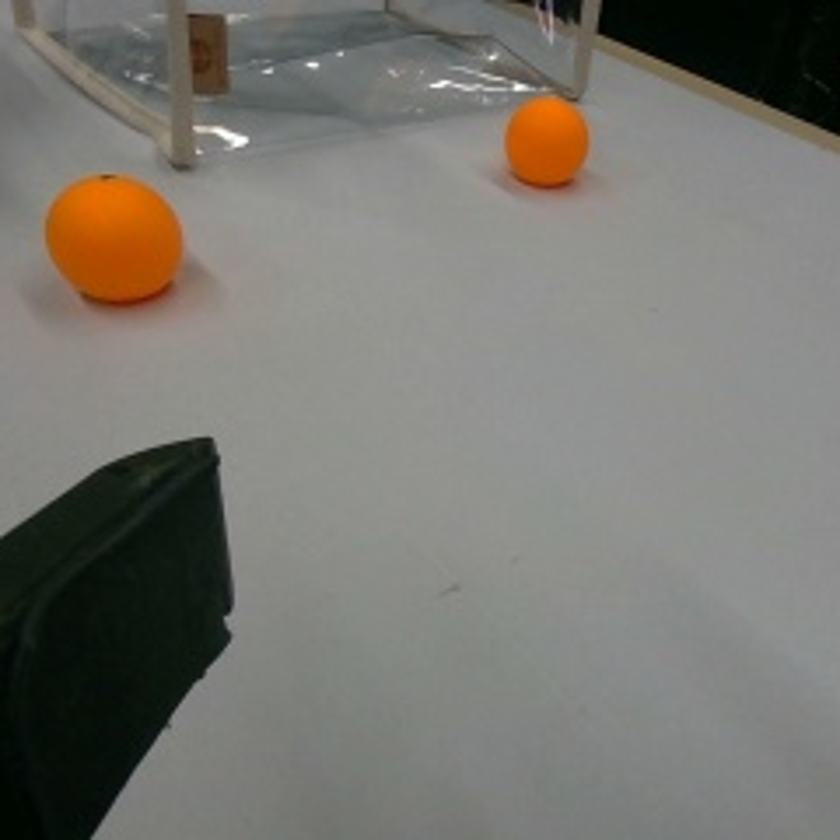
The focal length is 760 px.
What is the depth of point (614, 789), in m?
0.157
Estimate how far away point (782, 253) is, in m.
0.349
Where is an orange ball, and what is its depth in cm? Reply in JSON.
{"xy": [113, 218], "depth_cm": 23.3}
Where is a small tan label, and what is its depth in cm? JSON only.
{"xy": [215, 71], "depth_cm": 32.0}
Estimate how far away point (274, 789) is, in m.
0.148
